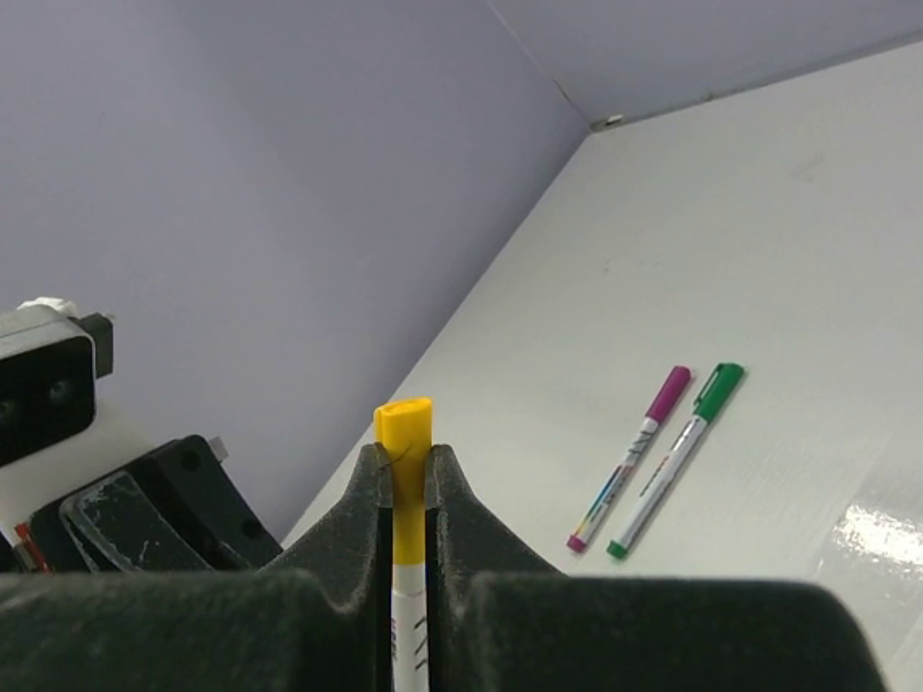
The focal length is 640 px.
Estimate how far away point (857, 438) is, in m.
0.311
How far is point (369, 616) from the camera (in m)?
0.048
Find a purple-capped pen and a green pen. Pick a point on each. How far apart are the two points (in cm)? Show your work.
Purple-capped pen: pixel (681, 375), depth ≈ 41.7 cm
Green pen: pixel (723, 382), depth ≈ 38.5 cm
Gap across the image ≈ 1.4 cm
Depth gap = 41.7 − 38.5 = 3.2 cm
Distance = √(gap across the image² + depth gap²) = √(1.4² + 3.2²) = 3.5 cm
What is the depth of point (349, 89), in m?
0.718
